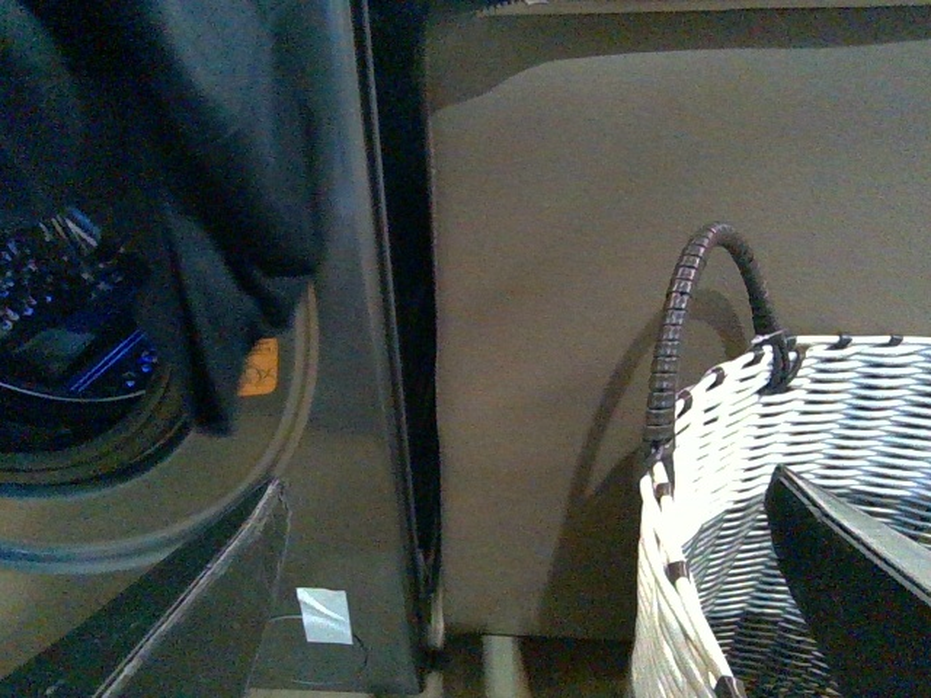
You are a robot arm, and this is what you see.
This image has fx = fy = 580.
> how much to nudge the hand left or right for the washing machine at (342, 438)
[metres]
The horizontal offset in the image from the tool tip to the washing machine at (342, 438) is 0.087 metres left.
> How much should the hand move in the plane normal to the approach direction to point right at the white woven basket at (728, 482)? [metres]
To line the gripper up with the white woven basket at (728, 482) in its own frame, it should move 0.133 metres right and 0.144 metres down.
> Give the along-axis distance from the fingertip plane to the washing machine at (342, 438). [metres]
The fingertips would come level with the washing machine at (342, 438) after a forward move of 0.215 metres.
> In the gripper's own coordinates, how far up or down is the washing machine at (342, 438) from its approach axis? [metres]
The gripper's vertical error to the washing machine at (342, 438), expressed in its own frame, is 0.159 metres down.
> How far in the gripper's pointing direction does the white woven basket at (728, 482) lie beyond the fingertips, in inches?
Along the tool axis, the white woven basket at (728, 482) sits beyond the tool tip by 6.3 inches.
